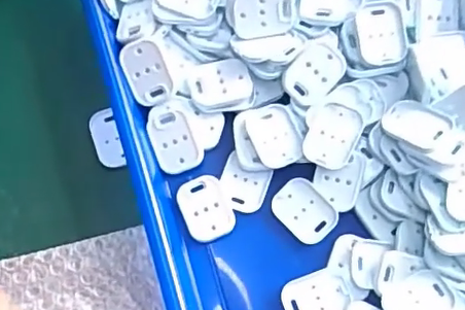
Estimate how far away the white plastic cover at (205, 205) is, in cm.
37.1
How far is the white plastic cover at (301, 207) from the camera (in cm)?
37.0
